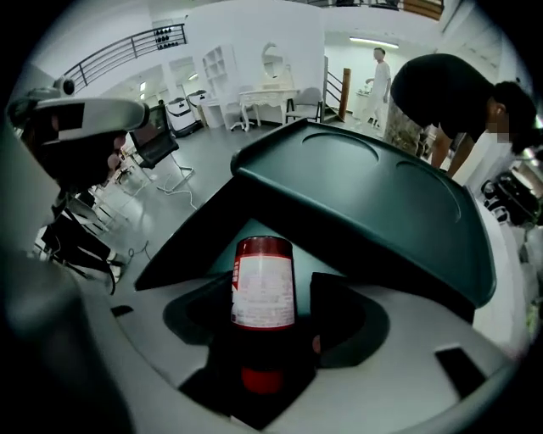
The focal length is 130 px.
| Distance (the surface at [349, 111], the surface at [349, 105]) | 0.6 feet. |
| the surface at [221, 148] camera range | 6.6 feet. |
| distance from camera to the surface at [171, 163] | 6.4 feet. |
| Euclidean the surface at [195, 184]–the surface at [204, 141] | 5.1 feet. |
